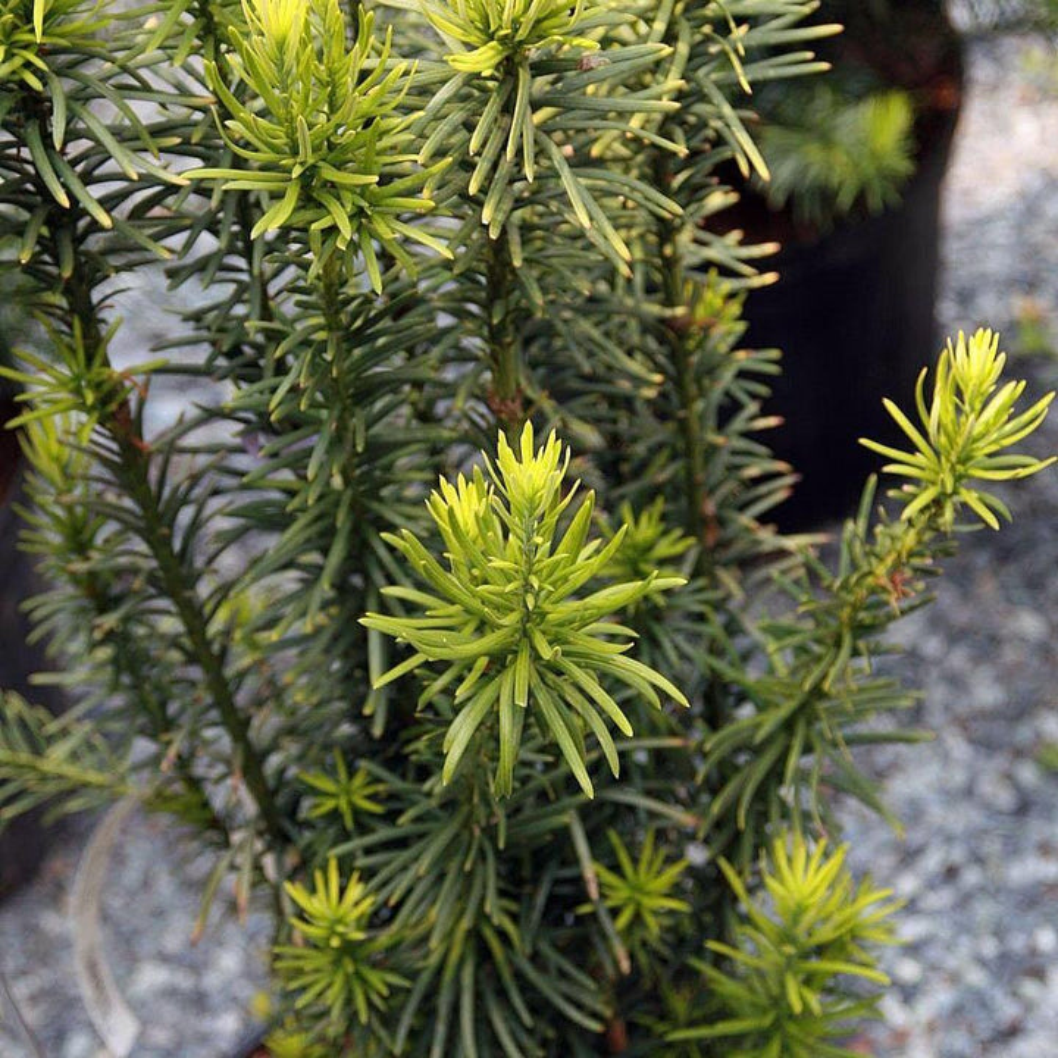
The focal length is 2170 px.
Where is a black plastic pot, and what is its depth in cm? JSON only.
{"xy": [851, 335], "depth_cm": 116.0}
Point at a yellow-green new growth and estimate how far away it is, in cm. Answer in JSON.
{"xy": [520, 613], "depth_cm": 48.1}
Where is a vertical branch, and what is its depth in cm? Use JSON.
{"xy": [155, 517], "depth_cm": 59.9}
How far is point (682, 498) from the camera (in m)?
0.66
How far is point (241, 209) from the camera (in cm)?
56.9
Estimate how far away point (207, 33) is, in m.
0.54
